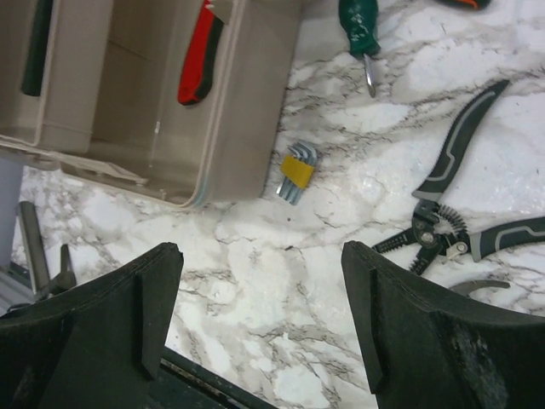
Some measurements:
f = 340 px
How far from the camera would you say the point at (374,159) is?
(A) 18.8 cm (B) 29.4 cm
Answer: B
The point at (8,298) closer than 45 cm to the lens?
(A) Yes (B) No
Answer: B
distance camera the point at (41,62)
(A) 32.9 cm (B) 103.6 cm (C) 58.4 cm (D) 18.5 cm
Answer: A
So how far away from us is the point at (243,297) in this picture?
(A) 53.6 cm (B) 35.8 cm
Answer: B
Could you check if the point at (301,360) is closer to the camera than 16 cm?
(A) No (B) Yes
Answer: A
